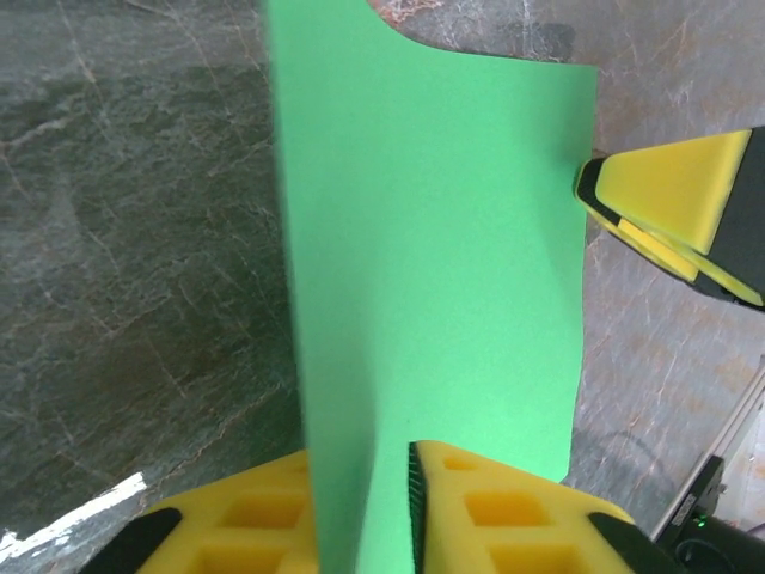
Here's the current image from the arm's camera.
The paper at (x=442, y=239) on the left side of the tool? no
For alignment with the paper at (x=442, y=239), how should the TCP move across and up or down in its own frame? 17 millimeters right, 24 millimeters up
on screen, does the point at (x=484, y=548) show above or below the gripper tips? below
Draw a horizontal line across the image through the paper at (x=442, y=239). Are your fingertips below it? yes
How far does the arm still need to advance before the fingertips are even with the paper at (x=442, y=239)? 62 millimeters
